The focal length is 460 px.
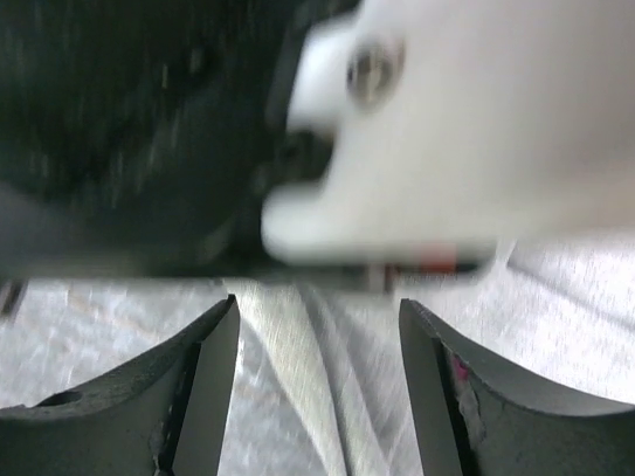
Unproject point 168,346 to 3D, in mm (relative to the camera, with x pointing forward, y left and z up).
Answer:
(101, 33, -24)

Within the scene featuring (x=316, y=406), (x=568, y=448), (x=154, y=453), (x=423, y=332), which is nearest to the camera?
(x=568, y=448)

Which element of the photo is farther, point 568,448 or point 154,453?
point 154,453

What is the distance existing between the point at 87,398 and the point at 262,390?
0.459ft

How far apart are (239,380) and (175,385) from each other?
12.5cm

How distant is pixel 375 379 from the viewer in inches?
8.14

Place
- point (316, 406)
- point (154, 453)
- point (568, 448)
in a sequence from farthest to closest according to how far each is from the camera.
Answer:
point (316, 406), point (154, 453), point (568, 448)

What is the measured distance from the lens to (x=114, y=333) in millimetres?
197

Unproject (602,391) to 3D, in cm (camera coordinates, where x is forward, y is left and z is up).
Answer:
(21.7, -13.9, -7.4)

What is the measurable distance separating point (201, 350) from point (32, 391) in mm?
145

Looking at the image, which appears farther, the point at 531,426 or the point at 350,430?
the point at 350,430

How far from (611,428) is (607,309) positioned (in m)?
0.20

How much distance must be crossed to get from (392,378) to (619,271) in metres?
0.12

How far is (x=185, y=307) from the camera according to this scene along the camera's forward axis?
0.649 feet

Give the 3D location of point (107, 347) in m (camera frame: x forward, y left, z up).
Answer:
(0.198, 0.091, -0.048)

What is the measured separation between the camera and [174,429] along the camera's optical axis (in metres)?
0.08

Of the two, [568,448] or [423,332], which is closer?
[568,448]

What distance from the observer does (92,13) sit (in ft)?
0.15

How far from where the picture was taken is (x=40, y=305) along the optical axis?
0.19m

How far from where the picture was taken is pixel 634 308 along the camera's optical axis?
0.21 meters

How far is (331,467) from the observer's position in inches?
8.13

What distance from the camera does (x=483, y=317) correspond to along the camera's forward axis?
20.8cm
